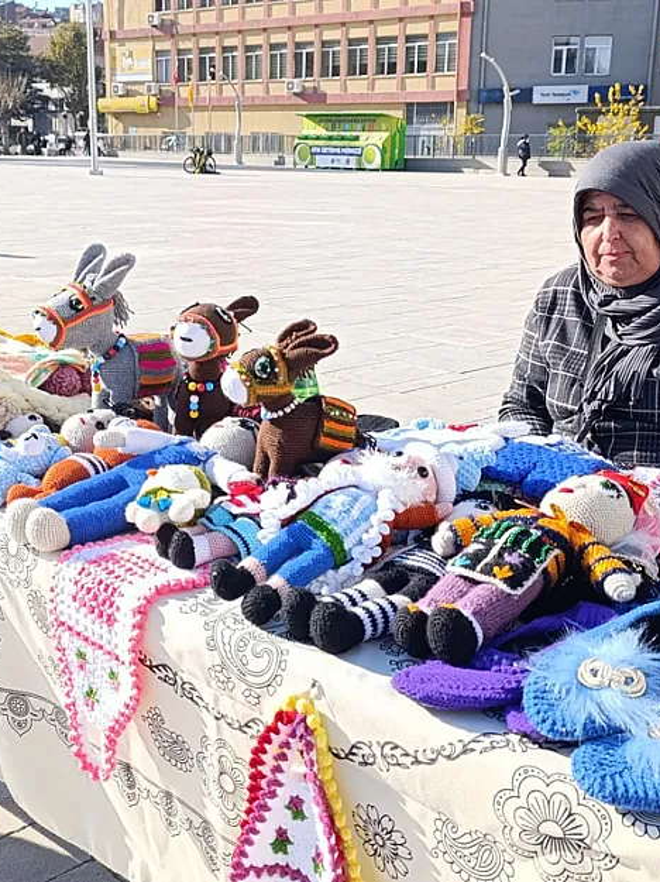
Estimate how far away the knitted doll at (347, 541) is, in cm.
157.6
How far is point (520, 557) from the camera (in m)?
1.40
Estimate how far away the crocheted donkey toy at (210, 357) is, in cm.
220.3
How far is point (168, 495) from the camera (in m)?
1.72
